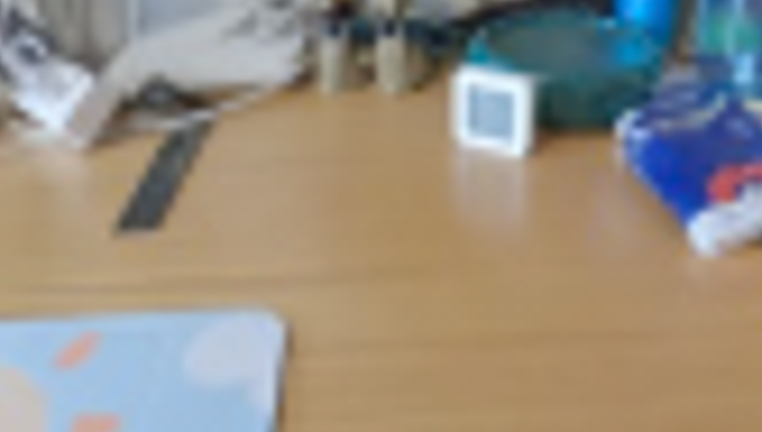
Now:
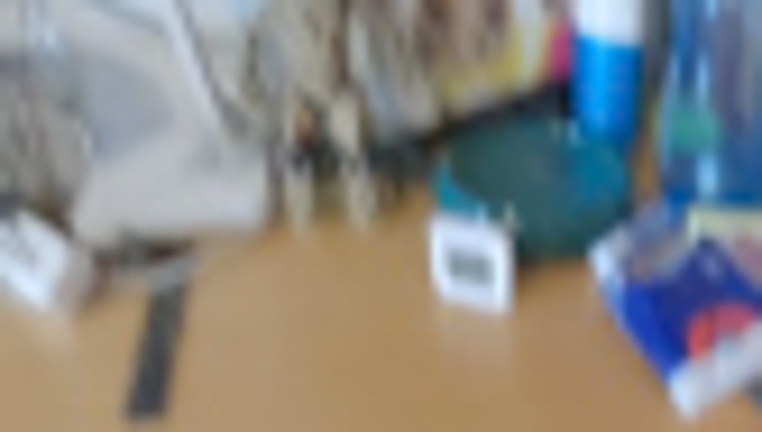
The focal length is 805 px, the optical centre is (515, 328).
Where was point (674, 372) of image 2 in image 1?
[694, 216]
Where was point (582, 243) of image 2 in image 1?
[610, 115]
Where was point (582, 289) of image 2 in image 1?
[605, 151]
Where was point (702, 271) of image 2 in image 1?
[729, 129]
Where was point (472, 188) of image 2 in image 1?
[502, 52]
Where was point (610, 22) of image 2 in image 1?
out of view
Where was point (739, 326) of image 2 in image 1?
out of view
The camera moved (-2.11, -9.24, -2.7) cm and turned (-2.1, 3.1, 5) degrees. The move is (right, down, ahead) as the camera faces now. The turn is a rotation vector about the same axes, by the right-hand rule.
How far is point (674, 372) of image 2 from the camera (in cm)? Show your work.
Match in image 1: (694, 216)
Lens distortion: small
Without the rotation = (694, 216) rotated by (2.1, -3.1, -5) degrees = (638, 174)
Disparity in y = 174 - 372 = -198 px
Pixels from centre = 174 - 328 = -154 px
Depth = (focal length · move down - pixels from centre · move ahead) / disparity = (805 · (-9.24) - (-154) · (-2.7)) / (-198) = (-7438.2 - 415.8) / (-198) = -7854 / (-198) = 39.7 cm
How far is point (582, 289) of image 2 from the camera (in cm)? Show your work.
Match in image 1: (605, 151)
Lens distortion: small
Without the rotation = (605, 151) rotated by (2.1, -3.1, -5) degrees = (545, 115)
Disparity in y = 115 - 289 = -174 px
Pixels from centre = 115 - 328 = -213 px
Depth = (focal length · move down - pixels from centre · move ahead) / disparity = (805 · (-9.24) - (-213) · (-2.7)) / (-174) = (-7438.2 - 575.1) / (-174) = -8013.3 / (-174) = 46.1 cm
